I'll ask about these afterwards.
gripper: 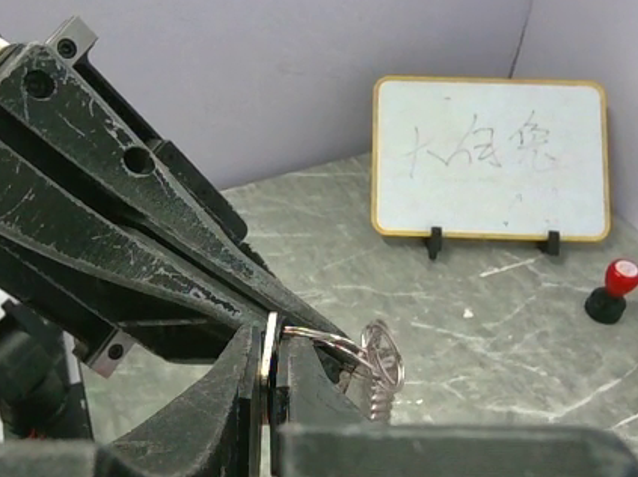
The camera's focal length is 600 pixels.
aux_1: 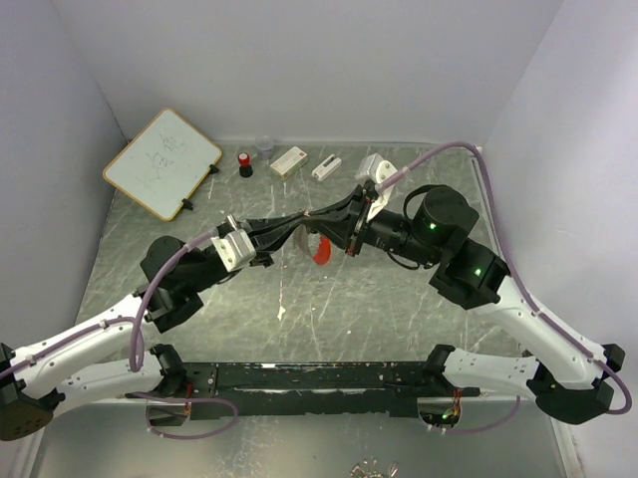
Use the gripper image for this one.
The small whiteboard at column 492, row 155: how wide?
Approximately 0.212 m
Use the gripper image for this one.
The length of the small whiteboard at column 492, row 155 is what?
Approximately 0.305 m
